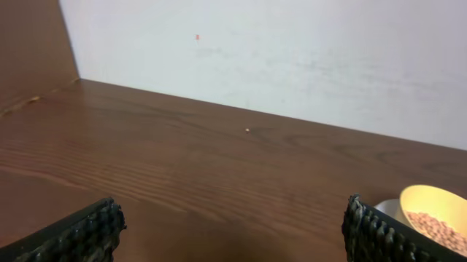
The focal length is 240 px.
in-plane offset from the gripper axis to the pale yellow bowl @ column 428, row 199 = Right by 275 mm, then down by 162 mm
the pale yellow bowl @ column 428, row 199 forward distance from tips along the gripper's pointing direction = 187 mm
